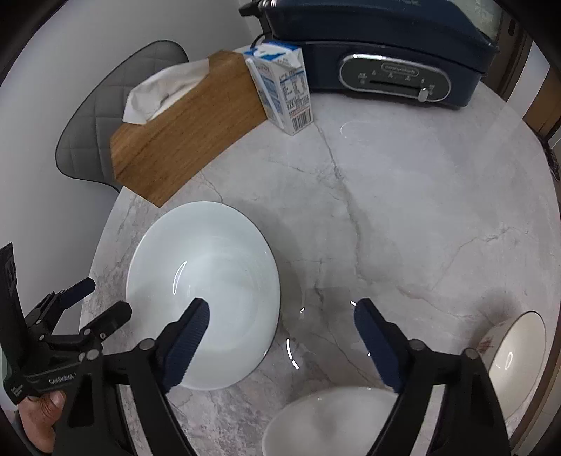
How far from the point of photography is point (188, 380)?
137mm

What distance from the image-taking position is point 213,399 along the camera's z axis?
18.4 cm

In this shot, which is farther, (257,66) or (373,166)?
(373,166)

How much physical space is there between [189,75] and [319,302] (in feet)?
1.001

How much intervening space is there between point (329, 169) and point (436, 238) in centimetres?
13.9

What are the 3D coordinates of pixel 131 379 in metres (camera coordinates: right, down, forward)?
(-0.053, 0.048, 0.051)

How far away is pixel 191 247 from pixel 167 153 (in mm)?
125

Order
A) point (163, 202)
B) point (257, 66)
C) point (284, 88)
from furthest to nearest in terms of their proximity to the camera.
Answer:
point (163, 202) → point (284, 88) → point (257, 66)

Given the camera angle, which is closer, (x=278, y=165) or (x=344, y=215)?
(x=344, y=215)

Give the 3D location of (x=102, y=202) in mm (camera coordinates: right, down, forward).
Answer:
(-678, -154, 594)

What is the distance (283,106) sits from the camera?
0.216 metres

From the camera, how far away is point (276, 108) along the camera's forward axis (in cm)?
22.7

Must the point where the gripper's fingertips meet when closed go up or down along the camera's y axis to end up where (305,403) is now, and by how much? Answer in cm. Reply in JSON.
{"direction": "down", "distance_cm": 8.8}

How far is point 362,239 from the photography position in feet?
0.653

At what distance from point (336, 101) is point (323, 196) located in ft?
0.531

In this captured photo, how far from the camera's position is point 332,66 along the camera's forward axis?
7.85 inches

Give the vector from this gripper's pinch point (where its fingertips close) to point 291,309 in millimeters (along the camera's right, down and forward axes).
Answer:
(9, 25, 67)

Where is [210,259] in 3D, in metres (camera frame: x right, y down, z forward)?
(-0.075, 0.016, 0.222)

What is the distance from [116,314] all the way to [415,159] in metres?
0.345

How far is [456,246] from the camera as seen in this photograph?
174 mm

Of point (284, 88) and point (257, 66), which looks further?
point (284, 88)

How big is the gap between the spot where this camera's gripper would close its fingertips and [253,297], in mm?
84

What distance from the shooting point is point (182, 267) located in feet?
0.696

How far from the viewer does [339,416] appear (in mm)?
144

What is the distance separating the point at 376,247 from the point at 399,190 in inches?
2.83

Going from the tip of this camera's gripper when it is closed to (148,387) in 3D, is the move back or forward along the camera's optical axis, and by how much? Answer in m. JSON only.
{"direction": "back", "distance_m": 0.080}

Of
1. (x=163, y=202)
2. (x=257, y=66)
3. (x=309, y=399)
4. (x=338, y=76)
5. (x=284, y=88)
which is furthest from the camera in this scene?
(x=163, y=202)
